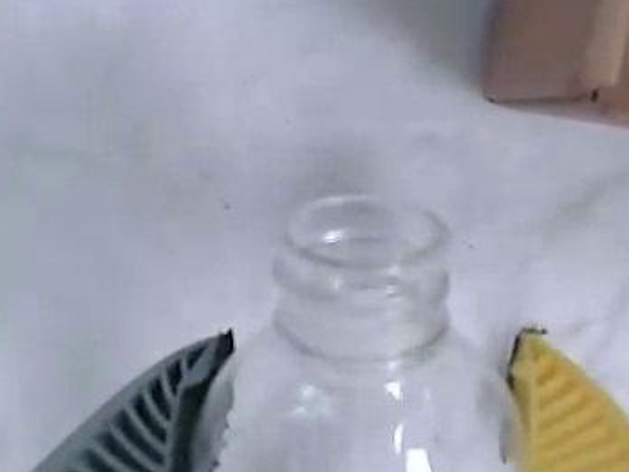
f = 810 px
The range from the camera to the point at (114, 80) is 6.0 in.
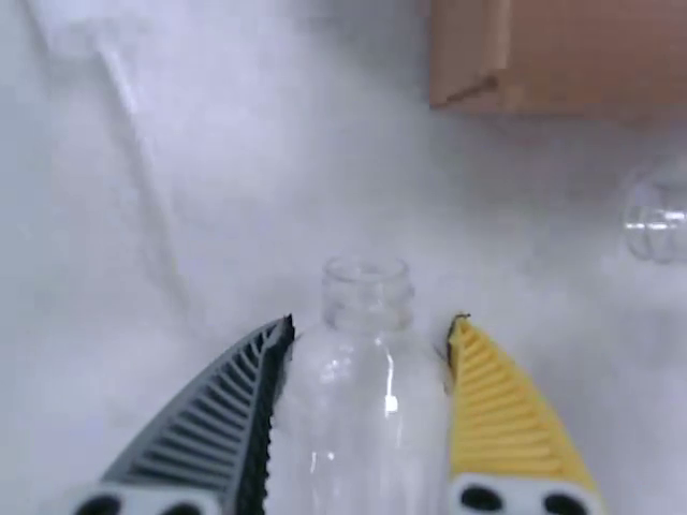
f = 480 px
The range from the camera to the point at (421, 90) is 5.0 in.
